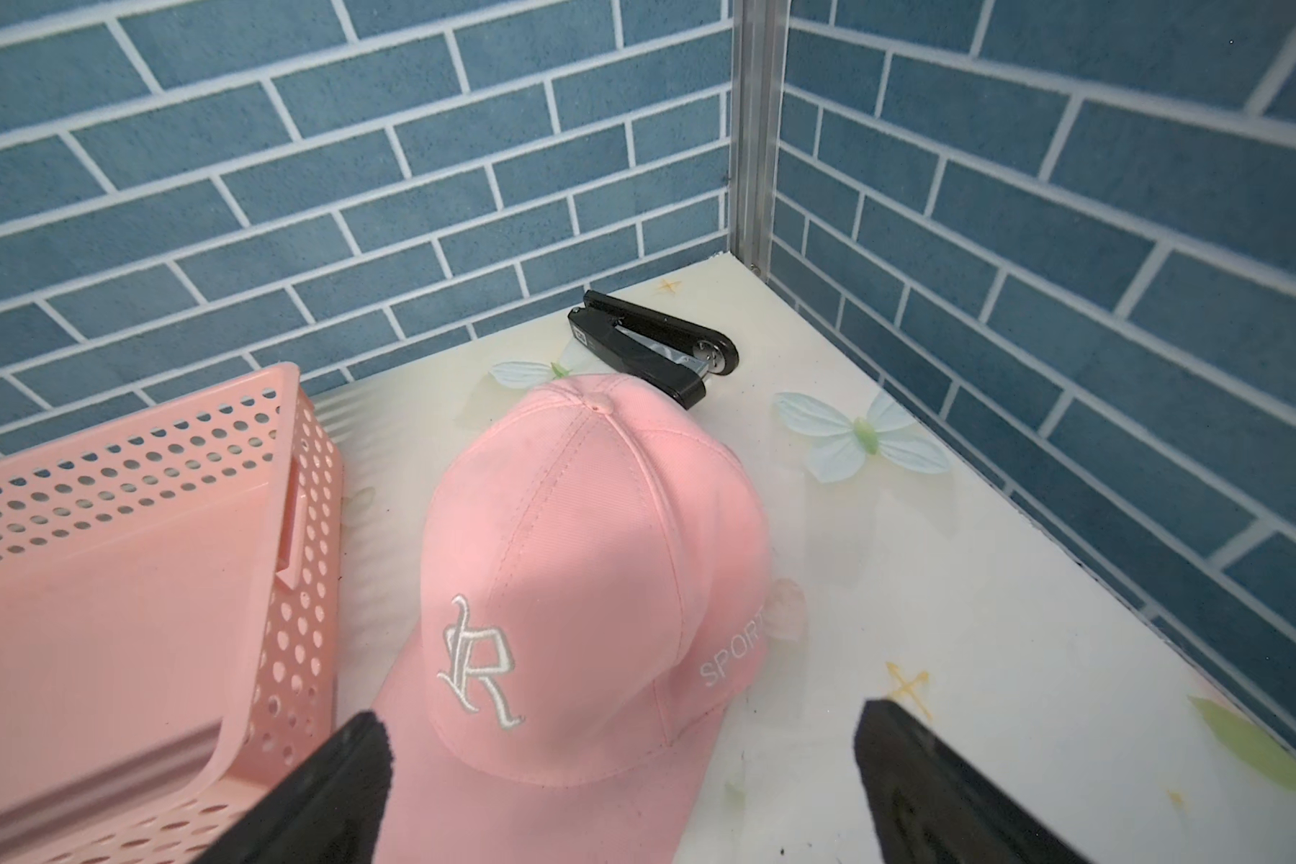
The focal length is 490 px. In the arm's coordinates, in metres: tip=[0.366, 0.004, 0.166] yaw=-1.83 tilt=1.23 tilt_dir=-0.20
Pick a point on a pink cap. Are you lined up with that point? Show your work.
Pink cap: at (572, 569)
Where the gripper would land if it went straight down: (670, 842)
Gap right in the image ≈ -0.025 m
Gap up in the image ≈ 0.067 m
Image right, in the arm's axes = (cos(yaw), sin(yaw)) = (cos(-1.83), sin(-1.83)) = (-0.256, -0.967)
Image up, in the arm's axes = (-sin(yaw), cos(yaw)) = (0.967, -0.256)
Move = gap right × image right + gap up × image up = -0.025 × (-0.256, -0.967) + 0.067 × (0.967, -0.256) = (0.071, 0.007) m
New position = tip + move = (0.366, 0.004) + (0.071, 0.007) = (0.437, 0.011) m
Length of the move = √(0.071² + 0.007²) = 0.071 m
Lined up (within 0.02 m)? 0.071 ≥ 0.02, so no
